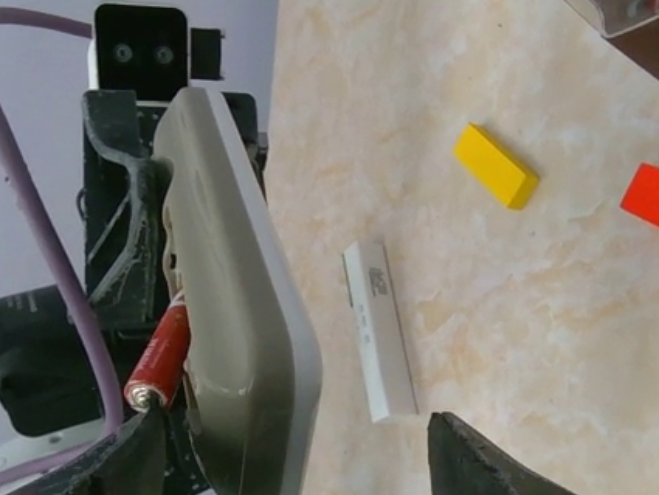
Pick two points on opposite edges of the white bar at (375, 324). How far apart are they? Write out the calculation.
Physical size ≈ 15.1 cm
Endpoints: (359, 240), (394, 415)
Apparent size = √((394 - 359)² + (415 - 240)²) = 178 px
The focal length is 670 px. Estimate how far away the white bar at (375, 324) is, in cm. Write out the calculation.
Distance = focal length · physical size / apparent size = 670 · 15.1 / 178 = 56.8 cm
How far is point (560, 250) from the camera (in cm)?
41.5
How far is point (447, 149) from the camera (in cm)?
51.3
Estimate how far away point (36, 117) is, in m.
0.710
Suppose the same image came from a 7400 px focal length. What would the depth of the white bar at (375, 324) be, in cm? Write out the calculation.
Distance = focal length · physical size / apparent size = 7400 · 15.1 / 178 = 627.8 cm
